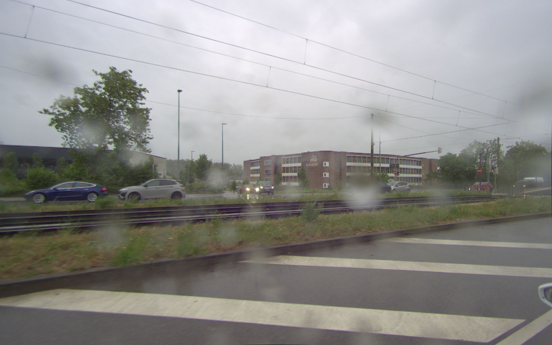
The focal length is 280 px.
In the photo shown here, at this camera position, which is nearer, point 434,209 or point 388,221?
point 388,221

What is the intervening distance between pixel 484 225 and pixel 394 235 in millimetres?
3887

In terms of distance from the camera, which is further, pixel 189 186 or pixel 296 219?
pixel 189 186

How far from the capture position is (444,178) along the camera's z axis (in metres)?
62.9

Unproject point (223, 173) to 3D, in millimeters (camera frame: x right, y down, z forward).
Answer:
(-7165, -101, 36960)

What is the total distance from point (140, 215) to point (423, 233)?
9.04 m

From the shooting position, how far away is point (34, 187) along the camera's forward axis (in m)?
23.3

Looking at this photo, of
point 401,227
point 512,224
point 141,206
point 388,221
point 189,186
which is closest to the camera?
point 401,227

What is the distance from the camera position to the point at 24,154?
72.1 metres

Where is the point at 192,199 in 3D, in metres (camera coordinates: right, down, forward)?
(-4.12, 1.17, 13.66)

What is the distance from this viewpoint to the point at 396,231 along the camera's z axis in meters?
7.29

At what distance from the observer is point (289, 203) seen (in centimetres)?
1560

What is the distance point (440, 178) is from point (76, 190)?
69146 mm

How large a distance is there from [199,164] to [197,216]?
3376cm

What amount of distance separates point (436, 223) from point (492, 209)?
399 centimetres

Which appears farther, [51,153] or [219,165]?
[51,153]

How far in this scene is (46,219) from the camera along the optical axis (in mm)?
9644

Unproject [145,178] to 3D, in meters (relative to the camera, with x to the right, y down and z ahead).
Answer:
(-12.85, 0.39, 27.38)

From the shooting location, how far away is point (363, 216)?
8618 mm

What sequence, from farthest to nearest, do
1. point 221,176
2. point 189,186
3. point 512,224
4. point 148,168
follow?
point 221,176 → point 148,168 → point 189,186 → point 512,224

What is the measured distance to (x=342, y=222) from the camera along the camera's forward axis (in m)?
7.66

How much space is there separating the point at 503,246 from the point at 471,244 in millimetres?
645

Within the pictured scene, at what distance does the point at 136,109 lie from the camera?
25.7 meters
